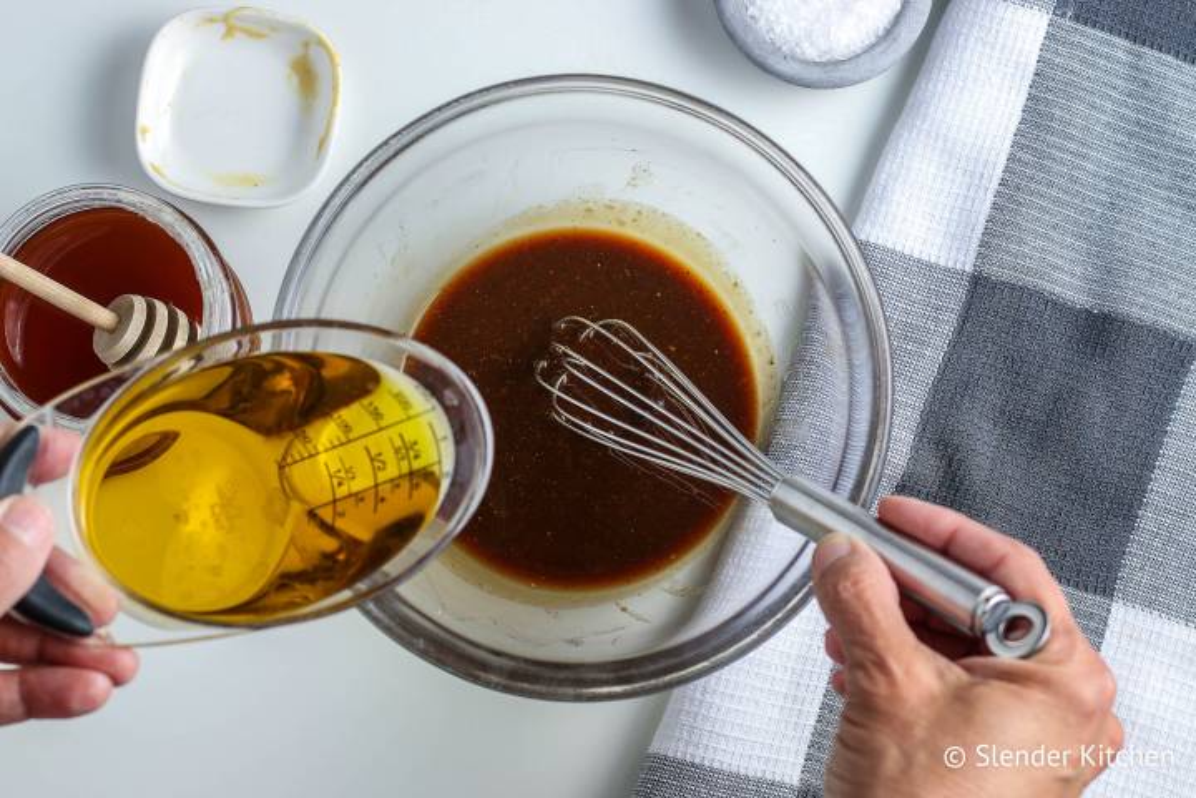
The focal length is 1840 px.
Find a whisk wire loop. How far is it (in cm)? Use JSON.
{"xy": [663, 414], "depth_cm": 68.8}
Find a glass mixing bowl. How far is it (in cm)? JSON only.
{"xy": [665, 205], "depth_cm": 71.0}
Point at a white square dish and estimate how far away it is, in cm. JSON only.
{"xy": [238, 107], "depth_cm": 71.1}
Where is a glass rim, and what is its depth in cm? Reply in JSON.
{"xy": [838, 288], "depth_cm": 68.3}
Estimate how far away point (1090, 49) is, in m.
0.710
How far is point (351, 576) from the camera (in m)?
0.608
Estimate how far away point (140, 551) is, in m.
0.608
